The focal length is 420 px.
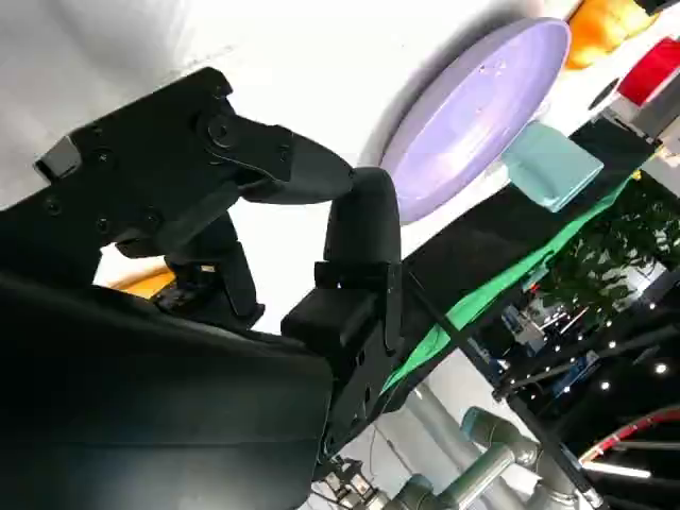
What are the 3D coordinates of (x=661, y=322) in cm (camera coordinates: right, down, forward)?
(329.2, 65.2, 422.5)

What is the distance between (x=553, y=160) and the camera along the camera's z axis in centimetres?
47.9

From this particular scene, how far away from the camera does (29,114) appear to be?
5.09 inches

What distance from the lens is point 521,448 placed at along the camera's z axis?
4.324 feet

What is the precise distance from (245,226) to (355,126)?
9.2 centimetres

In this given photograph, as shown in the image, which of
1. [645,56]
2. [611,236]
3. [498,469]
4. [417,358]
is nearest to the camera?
[645,56]

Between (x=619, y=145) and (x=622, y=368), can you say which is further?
(x=622, y=368)

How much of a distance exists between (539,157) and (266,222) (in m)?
0.36

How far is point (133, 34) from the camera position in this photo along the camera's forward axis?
131 mm

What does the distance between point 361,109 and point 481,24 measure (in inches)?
3.86

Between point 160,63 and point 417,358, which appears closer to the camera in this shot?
point 160,63

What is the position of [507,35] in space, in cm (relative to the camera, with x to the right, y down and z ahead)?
(10.1, -13.5, 24.8)

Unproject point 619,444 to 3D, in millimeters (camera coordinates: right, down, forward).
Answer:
(3111, 2070, 4584)

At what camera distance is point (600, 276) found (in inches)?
146.36

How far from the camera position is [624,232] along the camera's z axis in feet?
11.48

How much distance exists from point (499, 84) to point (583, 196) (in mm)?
744

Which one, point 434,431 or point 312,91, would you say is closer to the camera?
point 312,91

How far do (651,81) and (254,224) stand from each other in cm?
69.8

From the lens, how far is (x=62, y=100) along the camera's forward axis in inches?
5.21

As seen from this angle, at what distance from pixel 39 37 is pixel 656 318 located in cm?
535.4

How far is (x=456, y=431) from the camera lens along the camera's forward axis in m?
1.61

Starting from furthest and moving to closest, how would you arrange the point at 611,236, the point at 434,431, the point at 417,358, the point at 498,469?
the point at 611,236
the point at 434,431
the point at 498,469
the point at 417,358

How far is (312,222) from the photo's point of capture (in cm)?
32.3
